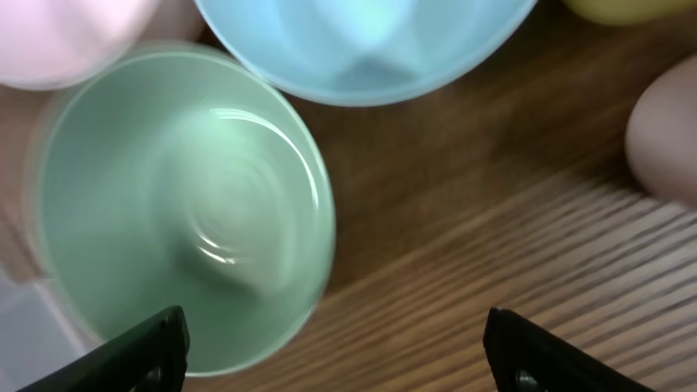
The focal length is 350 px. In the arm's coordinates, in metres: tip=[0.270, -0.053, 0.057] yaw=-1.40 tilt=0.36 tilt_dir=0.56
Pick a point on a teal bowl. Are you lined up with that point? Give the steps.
Teal bowl: pixel (182, 205)
Spot straight below the gripper: (366, 255)
Offset right in the image ≈ -0.094 m
Offset up in the image ≈ 0.020 m
Image right, in the arm's axes = (cos(yaw), sin(yaw)) = (cos(-1.40), sin(-1.40)) = (0.170, -0.985)
Image up, in the arm's axes = (-sin(yaw), cos(yaw)) = (0.985, 0.170)
Move = offset right × image right + offset up × image up = -0.094 × (0.170, -0.985) + 0.020 × (0.985, 0.170) = (0.004, 0.096) m
Goal = tip + move = (0.270, -0.053) + (0.004, 0.096) = (0.274, 0.043) m
Length of the move = √(0.004² + 0.096²) = 0.096 m
Lined up (within 0.02 m)? 0.096 ≥ 0.02, so no
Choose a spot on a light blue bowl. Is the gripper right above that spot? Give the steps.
Light blue bowl: pixel (346, 52)
Spot straight below the gripper: (366, 255)
Offset right in the image ≈ -0.010 m
Offset up in the image ≈ 0.091 m
Image right, in the arm's axes = (cos(yaw), sin(yaw)) = (cos(-1.40), sin(-1.40)) = (0.170, -0.985)
Image up, in the arm's axes = (-sin(yaw), cos(yaw)) = (0.985, 0.170)
Move = offset right × image right + offset up × image up = -0.010 × (0.170, -0.985) + 0.091 × (0.985, 0.170) = (0.088, 0.025) m
Goal = tip + move = (0.270, -0.053) + (0.088, 0.025) = (0.358, -0.028) m
Length of the move = √(0.088² + 0.025²) = 0.091 m
Lined up (within 0.02 m)? 0.091 ≥ 0.02, so no
